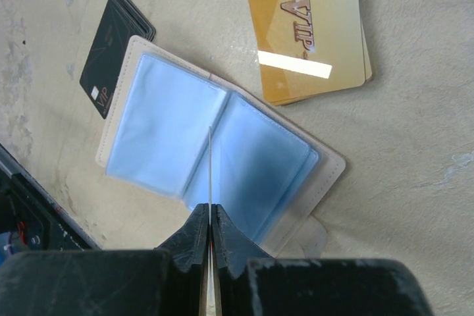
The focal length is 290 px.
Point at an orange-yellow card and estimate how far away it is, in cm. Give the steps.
Location: (309, 32)
Edges: (258, 53), (362, 38)
Size in the image = √((362 - 258)² + (53 - 38)²) = 105 px
True size ≈ 5.4 cm
Distance = focal length · true size / size in the image = 290 · 5.4 / 105 = 14.9 cm
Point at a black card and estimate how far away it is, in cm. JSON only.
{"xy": [122, 24], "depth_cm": 22.9}
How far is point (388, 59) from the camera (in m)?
0.137
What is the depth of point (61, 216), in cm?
38.6
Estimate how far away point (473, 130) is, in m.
0.123
